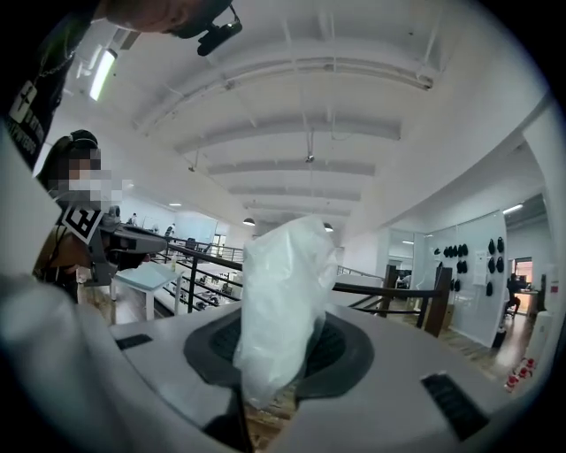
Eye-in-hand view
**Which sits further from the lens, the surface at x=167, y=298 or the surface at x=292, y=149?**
The surface at x=292, y=149

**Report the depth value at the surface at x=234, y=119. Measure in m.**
2.19 meters

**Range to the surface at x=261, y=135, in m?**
2.44 meters

